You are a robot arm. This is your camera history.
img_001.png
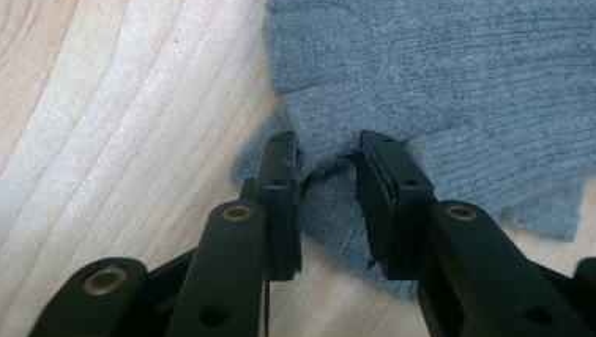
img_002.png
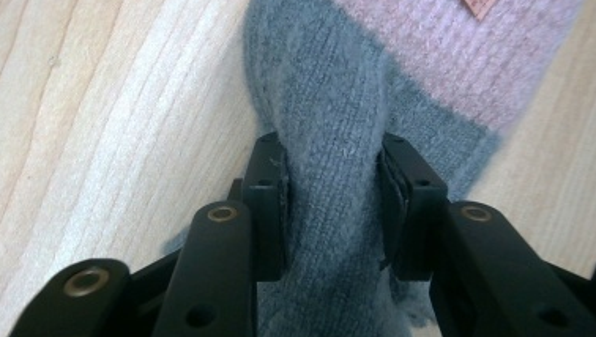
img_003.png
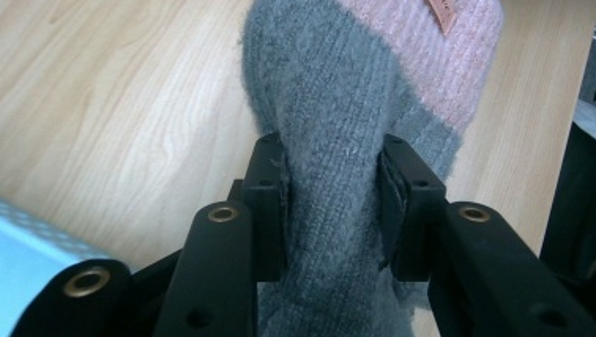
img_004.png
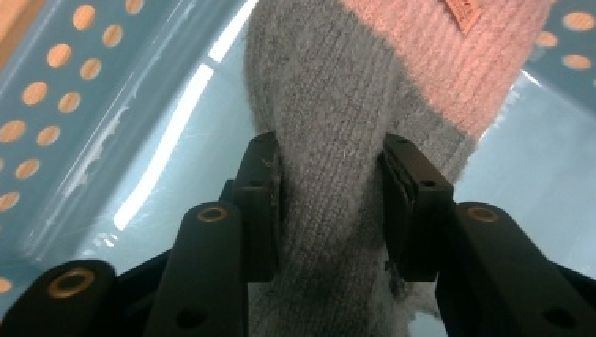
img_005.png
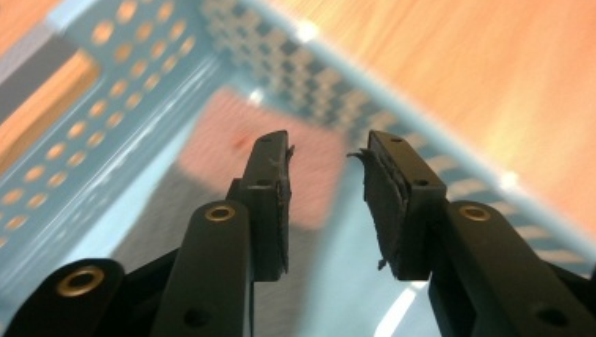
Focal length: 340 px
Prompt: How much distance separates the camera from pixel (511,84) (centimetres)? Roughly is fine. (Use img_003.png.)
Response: 27

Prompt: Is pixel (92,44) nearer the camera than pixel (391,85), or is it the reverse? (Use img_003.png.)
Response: pixel (391,85)

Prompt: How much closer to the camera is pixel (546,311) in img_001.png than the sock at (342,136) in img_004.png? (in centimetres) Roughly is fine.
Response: 5

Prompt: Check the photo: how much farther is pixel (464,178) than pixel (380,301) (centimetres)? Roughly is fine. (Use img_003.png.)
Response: 16

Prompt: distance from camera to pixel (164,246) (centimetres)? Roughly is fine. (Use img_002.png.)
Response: 12

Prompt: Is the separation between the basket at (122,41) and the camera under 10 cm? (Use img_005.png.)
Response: No

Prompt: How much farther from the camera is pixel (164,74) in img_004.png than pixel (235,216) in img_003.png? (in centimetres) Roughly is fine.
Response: 8

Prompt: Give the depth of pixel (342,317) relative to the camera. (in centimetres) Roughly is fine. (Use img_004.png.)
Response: 9

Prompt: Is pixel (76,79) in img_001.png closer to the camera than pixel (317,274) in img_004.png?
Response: No

